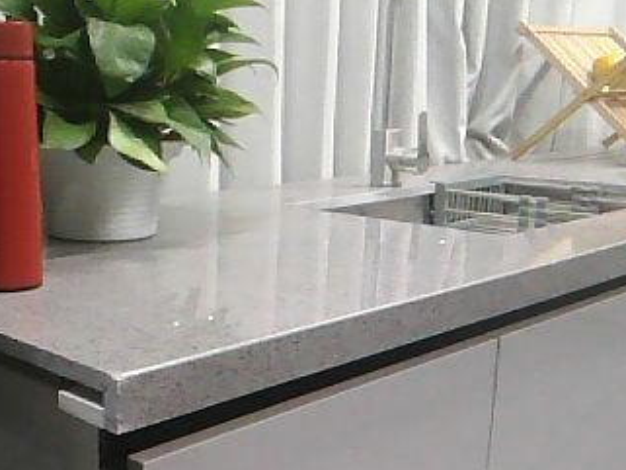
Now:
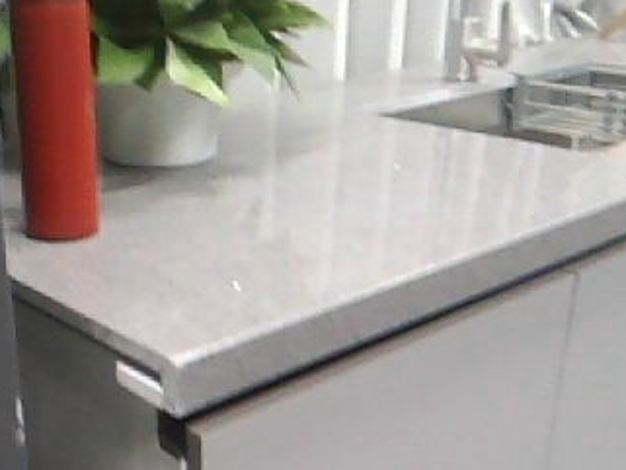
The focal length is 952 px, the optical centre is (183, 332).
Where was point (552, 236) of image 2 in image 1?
[476, 296]
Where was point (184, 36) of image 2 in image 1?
[125, 110]
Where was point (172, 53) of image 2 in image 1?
[114, 124]
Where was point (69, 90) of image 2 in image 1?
[16, 143]
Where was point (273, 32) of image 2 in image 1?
[210, 119]
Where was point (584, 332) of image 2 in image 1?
[511, 395]
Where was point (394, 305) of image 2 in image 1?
[330, 346]
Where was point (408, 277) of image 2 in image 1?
[342, 320]
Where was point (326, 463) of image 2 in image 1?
out of view
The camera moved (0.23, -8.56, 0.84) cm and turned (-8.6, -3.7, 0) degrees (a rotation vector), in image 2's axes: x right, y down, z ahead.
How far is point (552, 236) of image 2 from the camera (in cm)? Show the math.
In image 1: (476, 296)
Lens distortion: small
Without the rotation = (476, 296) rotated by (8.6, 3.7, 0) degrees = (551, 148)
Shift in y = 148 − 236 = -88 px
Pixels from centre = 148 − 332 = -184 px
Depth = (focal length × move down − pixels from centre × move ahead) ÷ shift = (952 × (-8.56) − (-184) × 0.84) ÷ (-88) = (-8149.12 − (-154.56)) ÷ (-88) = -7994.56 ÷ (-88) = 90.8 cm
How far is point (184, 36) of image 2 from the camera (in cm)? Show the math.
In image 1: (125, 110)
Lens distortion: small
Without the rotation = (125, 110) rotated by (8.6, 3.7, 0) degrees = (185, -47)
Shift in y = -47 − 36 = -83 px
Pixels from centre = -47 − 332 = -379 px
Depth = (focal length × move down − pixels from centre × move ahead) ÷ shift = (952 × (-8.56) − (-379) × 0.84) ÷ (-83) = (-8149.12 − (-318.36)) ÷ (-83) = -7830.76 ÷ (-83) = 94.3 cm
